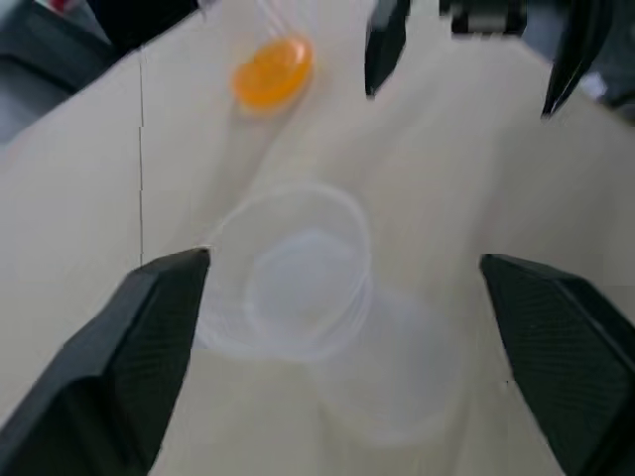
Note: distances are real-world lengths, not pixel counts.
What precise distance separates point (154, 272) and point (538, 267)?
8.0 centimetres

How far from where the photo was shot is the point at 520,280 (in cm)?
8.5

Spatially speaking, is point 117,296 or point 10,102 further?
point 10,102

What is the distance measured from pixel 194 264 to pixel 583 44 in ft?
0.641

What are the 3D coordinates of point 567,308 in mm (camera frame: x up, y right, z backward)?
(-12, 44, -68)

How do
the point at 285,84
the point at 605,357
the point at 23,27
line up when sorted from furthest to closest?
the point at 23,27 > the point at 285,84 > the point at 605,357

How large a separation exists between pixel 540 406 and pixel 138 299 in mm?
79

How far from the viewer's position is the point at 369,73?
0.213 m

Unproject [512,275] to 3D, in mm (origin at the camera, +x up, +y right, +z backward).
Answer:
(-8, 44, -88)

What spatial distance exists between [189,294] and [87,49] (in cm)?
104.6

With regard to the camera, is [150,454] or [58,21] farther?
[58,21]

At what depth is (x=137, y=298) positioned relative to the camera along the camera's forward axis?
0.067 m

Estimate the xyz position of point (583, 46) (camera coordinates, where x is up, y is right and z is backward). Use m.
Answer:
(0.088, 0.121, -0.175)

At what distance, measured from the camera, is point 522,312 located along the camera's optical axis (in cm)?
8.3

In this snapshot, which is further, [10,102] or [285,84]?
[10,102]

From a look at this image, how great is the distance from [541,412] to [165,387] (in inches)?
2.87

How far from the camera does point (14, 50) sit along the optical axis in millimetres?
803

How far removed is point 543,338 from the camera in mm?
75

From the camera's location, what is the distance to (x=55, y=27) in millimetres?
851

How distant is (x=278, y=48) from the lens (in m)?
0.466

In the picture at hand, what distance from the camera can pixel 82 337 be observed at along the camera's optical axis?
0.200 feet

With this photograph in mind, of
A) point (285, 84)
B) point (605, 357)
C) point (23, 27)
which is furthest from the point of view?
point (23, 27)

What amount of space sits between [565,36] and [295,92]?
1.053 ft
